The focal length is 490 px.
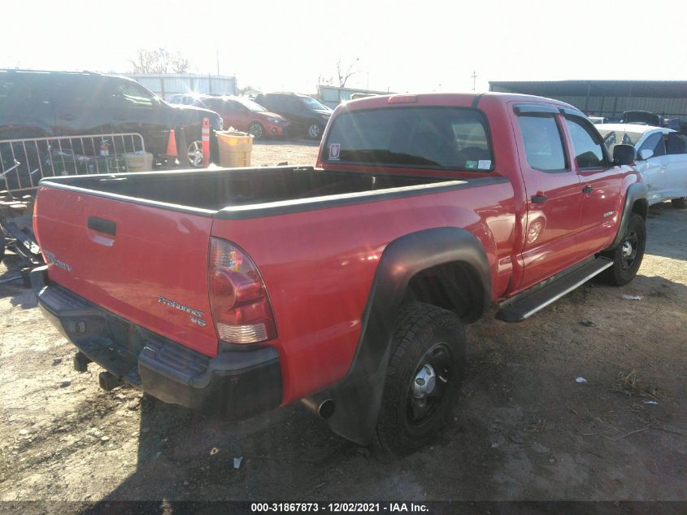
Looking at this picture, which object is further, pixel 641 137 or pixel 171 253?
pixel 641 137

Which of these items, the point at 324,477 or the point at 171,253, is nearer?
the point at 171,253

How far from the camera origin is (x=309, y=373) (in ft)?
6.73

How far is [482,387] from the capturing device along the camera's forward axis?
3393mm

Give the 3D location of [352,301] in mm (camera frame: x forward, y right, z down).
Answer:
(2139, 39, 193)

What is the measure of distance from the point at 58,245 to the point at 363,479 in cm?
207

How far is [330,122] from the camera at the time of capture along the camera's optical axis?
14.1 ft

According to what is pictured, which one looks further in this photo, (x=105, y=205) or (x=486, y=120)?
(x=486, y=120)

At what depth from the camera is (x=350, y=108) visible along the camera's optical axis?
4.17 m

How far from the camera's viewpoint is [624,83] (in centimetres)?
2544

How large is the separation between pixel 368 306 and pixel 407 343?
373 mm

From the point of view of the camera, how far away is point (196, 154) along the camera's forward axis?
34.8ft

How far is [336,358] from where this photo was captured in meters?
2.14

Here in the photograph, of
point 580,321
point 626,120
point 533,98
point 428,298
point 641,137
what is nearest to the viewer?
point 428,298

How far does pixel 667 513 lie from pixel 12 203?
619 centimetres

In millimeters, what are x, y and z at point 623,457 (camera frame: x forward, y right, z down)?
(2727, 1570, 1123)

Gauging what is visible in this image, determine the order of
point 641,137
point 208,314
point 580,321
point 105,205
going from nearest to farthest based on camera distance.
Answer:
point 208,314, point 105,205, point 580,321, point 641,137

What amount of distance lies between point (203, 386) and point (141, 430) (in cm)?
124

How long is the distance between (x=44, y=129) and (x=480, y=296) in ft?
25.4

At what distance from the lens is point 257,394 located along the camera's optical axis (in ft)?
6.23

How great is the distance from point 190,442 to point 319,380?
3.70ft

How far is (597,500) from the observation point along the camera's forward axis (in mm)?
2410

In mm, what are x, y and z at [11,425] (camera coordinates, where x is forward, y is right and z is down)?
(2809, -1918, 969)
